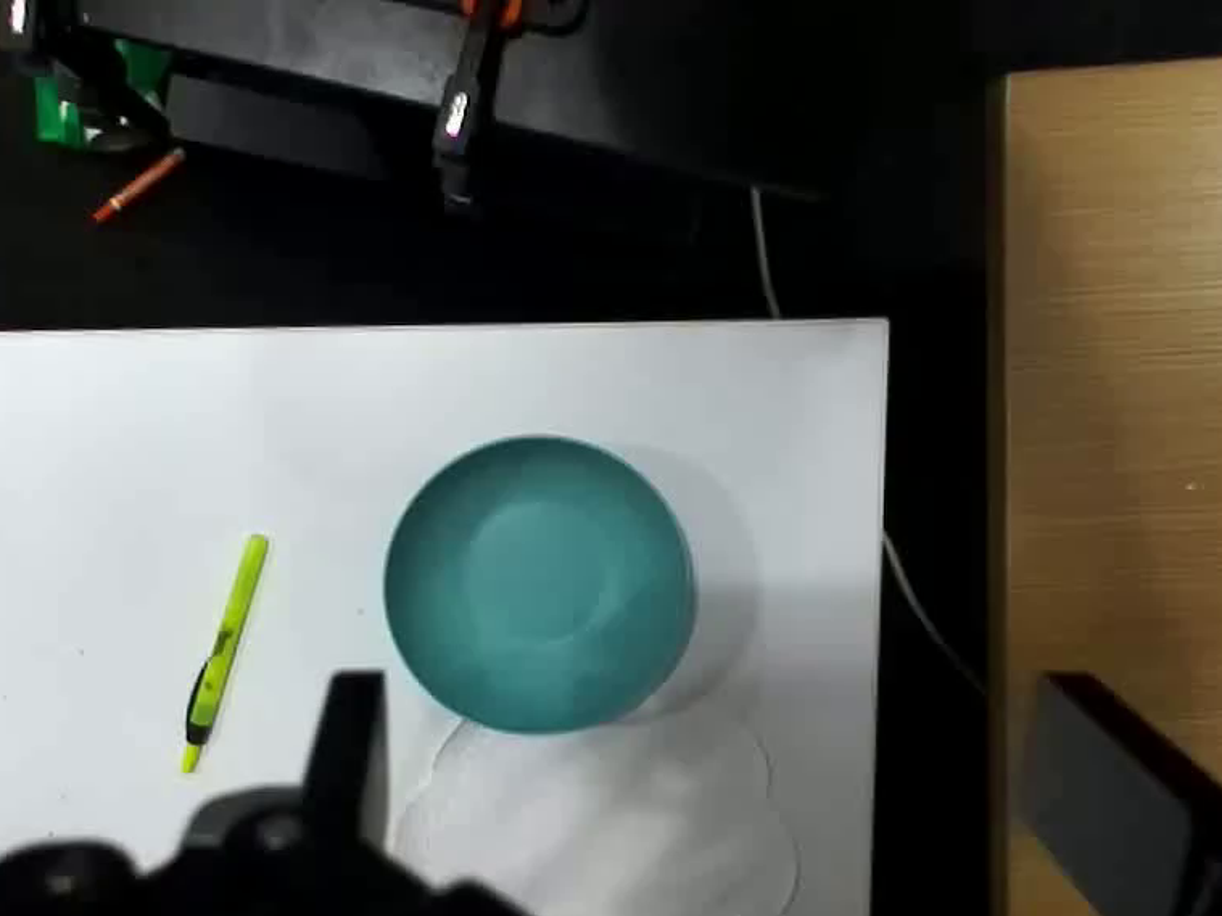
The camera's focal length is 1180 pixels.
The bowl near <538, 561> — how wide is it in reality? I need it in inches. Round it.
7
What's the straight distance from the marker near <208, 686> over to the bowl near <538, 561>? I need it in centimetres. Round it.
22
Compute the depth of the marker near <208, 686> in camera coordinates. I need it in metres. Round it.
0.73
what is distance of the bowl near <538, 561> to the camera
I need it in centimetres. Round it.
73
